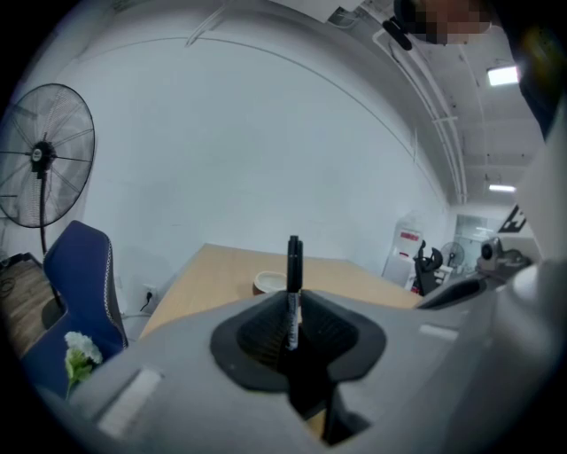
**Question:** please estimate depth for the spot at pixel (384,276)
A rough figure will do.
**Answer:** The camera is separated from the spot at pixel (384,276) by 1275 millimetres.

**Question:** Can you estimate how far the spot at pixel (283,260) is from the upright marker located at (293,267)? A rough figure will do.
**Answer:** The distance separating the upright marker located at (293,267) and the spot at pixel (283,260) is roughly 597 millimetres.

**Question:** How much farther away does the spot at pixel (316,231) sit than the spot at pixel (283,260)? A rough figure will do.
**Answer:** The difference in camera distance, the spot at pixel (316,231) minus the spot at pixel (283,260), is 185 millimetres.

